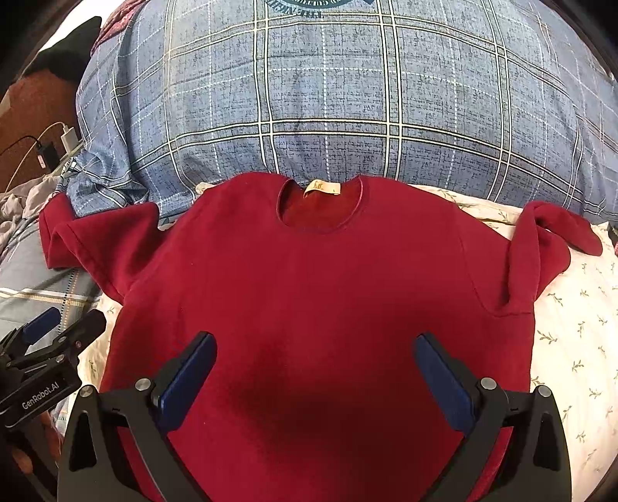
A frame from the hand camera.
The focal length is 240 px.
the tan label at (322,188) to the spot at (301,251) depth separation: 2.4 in
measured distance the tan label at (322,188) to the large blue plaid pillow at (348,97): 4.6 in
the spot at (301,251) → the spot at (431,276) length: 4.4 in
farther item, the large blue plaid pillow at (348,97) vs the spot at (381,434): the large blue plaid pillow at (348,97)
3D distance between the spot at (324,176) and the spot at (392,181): 3.3 in
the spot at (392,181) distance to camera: 9.9 in
